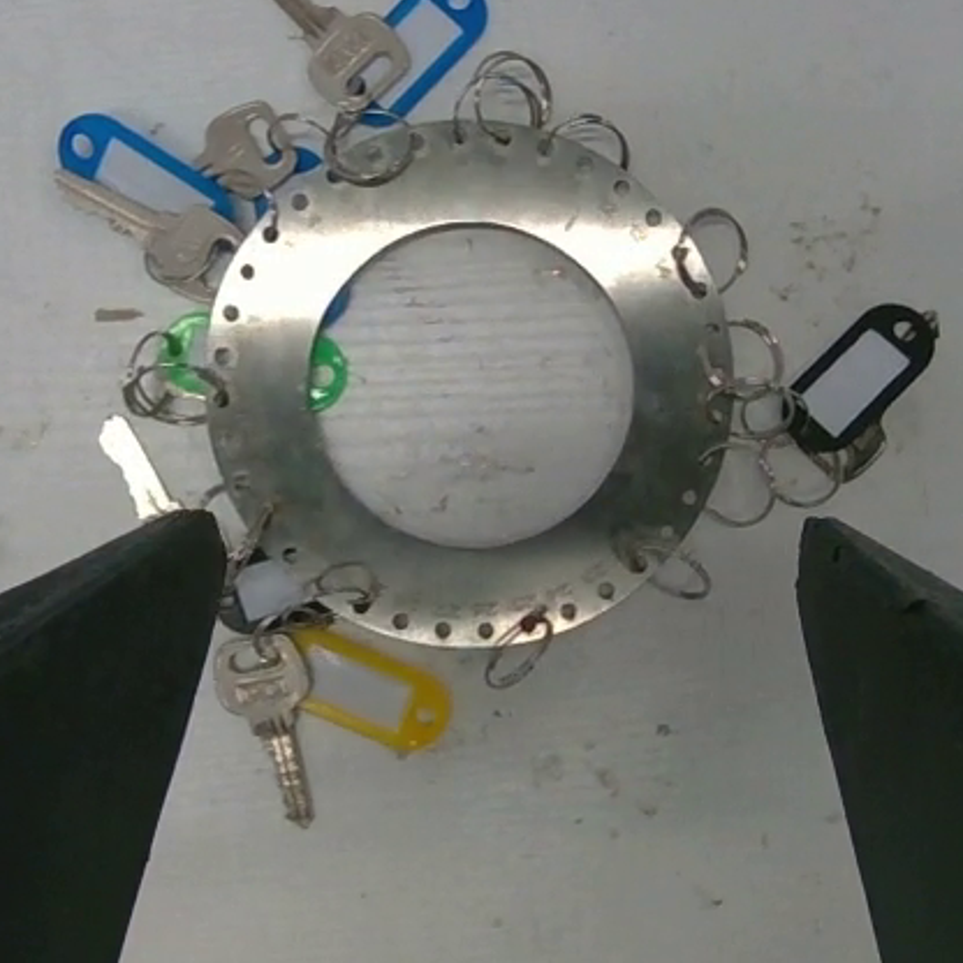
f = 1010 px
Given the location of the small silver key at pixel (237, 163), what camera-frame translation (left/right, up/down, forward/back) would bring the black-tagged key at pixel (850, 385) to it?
Left by 166 mm, up by 59 mm, back by 4 mm.
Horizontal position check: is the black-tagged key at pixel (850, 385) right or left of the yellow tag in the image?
Right.
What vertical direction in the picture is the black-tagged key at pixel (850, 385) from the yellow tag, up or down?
Up.
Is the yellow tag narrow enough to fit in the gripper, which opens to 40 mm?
Yes.
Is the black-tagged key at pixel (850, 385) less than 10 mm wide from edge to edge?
No.
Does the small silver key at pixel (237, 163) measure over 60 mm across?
No.
